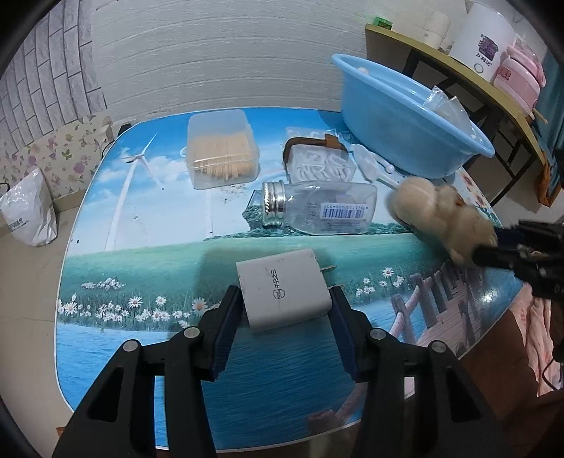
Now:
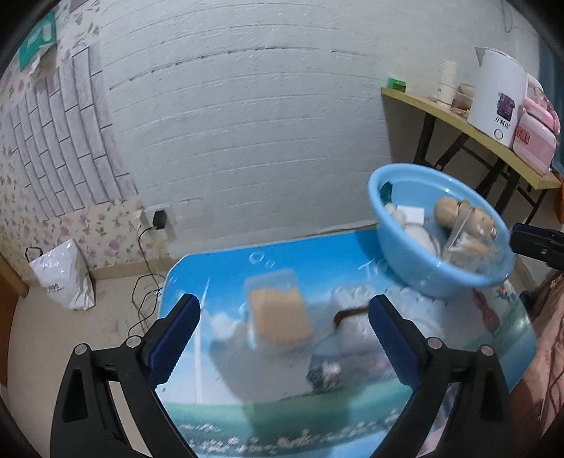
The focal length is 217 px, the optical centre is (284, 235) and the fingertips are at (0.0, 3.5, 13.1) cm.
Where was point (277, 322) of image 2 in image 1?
[215, 150]
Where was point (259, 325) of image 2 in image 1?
[194, 152]
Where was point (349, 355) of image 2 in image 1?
[299, 184]
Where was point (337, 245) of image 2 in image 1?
[297, 115]
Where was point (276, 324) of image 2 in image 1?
[214, 151]
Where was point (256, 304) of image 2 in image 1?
[195, 136]
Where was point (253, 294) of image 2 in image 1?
[195, 128]
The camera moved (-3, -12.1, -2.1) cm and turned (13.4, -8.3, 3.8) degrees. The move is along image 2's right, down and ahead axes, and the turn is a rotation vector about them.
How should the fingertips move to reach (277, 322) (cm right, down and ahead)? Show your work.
Match in image 1: (215, 150)
Lens distortion: too large to triangulate
Depth by eye ≈ 22.3 cm
Right of the camera ≈ -0.7 cm
Down from the camera ≈ 9.4 cm
From the fingertips = (right, down, depth) − fingertips = (-0.7, 9.4, 22.3) − (0.0, 3.5, 13.1) = (-0.7, 5.9, 9.2) cm
Is that point where the fingertips would close? no
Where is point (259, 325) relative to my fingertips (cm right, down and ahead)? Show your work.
Match in image 1: (194, 152)
Lens distortion: too large to triangulate
Depth by eye ≈ 22.2 cm
Right of the camera ≈ -2.7 cm
Down from the camera ≈ 9.8 cm
From the fingertips = (right, down, depth) − fingertips = (-2.7, 9.8, 22.2) − (0.0, 3.5, 13.1) = (-2.7, 6.3, 9.1) cm
Is that point where the fingertips would close? no
